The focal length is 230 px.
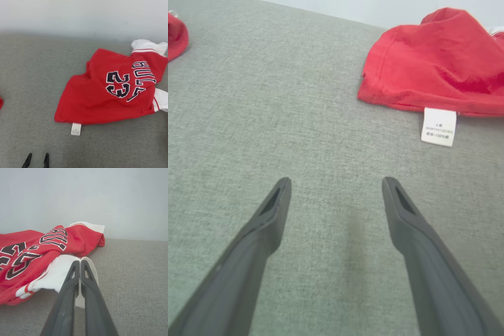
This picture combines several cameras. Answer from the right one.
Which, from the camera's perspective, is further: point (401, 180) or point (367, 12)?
point (367, 12)

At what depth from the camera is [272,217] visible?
8.2 centimetres

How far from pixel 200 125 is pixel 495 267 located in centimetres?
22.2

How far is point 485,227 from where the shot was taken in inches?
6.04

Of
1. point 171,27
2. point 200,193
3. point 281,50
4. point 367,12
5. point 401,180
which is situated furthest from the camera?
point 367,12

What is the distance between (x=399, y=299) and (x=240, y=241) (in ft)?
0.327

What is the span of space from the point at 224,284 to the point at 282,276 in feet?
0.215

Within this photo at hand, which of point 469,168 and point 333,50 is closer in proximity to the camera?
point 469,168

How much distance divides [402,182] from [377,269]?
2.47 inches

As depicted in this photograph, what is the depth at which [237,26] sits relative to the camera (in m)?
0.257

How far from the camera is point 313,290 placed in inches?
4.67

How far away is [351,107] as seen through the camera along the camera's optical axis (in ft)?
0.639

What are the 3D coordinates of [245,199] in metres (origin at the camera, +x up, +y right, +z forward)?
(-0.019, -0.055, 0.136)

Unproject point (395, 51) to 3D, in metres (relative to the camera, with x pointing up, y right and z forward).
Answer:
(0.116, 0.060, 0.228)

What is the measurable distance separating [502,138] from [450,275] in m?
0.202

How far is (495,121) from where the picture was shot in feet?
0.734

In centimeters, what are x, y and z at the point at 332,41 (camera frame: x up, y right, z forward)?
(15.3, -0.4, 27.4)

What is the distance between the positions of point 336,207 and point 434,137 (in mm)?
107

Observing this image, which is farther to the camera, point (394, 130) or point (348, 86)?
point (348, 86)

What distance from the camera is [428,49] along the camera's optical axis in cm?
23.0

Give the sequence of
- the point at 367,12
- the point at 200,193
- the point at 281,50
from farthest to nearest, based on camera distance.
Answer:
the point at 367,12 → the point at 281,50 → the point at 200,193

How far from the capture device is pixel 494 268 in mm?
140

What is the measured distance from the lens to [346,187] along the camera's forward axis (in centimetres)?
15.1
